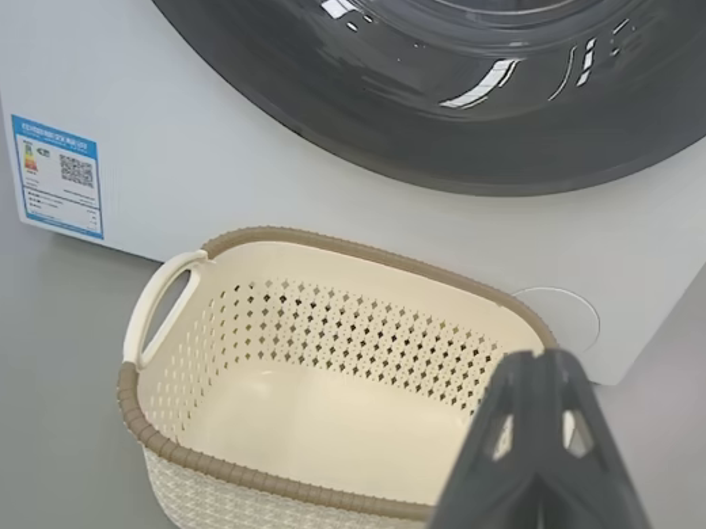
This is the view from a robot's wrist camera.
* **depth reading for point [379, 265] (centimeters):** 54
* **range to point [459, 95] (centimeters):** 44
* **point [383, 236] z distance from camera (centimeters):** 56
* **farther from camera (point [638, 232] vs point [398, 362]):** point [398, 362]
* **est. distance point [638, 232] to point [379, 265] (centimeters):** 21
